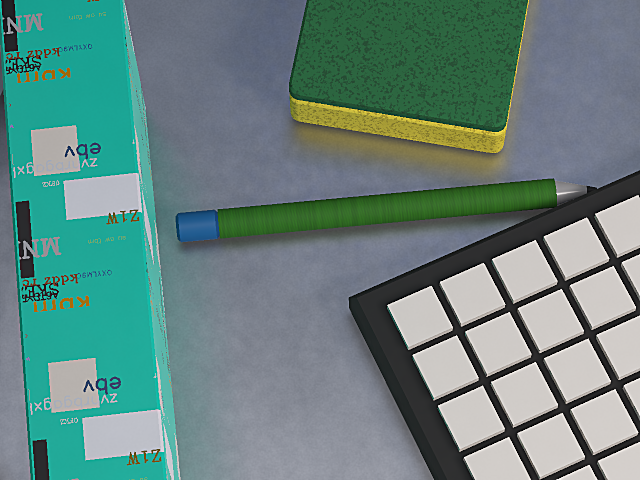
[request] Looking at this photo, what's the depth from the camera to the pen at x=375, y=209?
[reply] Approximately 31.5 inches
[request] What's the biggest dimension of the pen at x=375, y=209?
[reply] Approximately 5.6 inches
